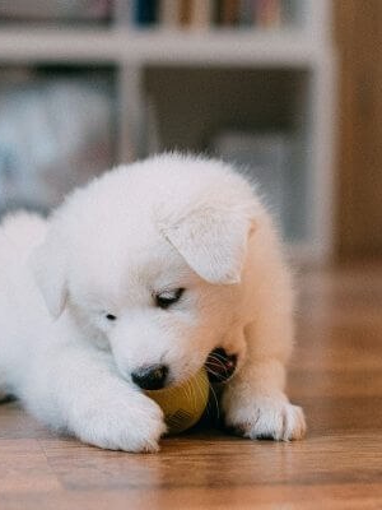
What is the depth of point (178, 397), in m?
1.443
